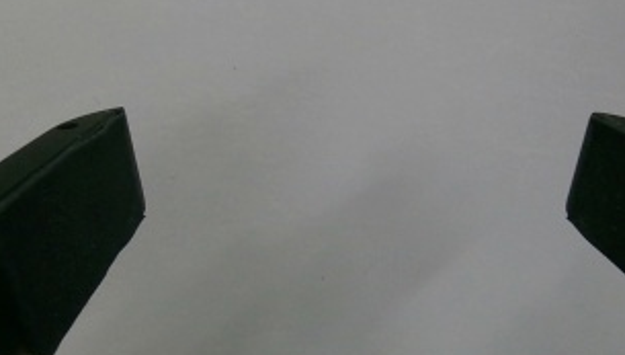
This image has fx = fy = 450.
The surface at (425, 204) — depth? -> 18.4 cm.
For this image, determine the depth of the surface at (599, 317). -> 16.6 cm.
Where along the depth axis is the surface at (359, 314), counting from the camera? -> 16.3 cm.
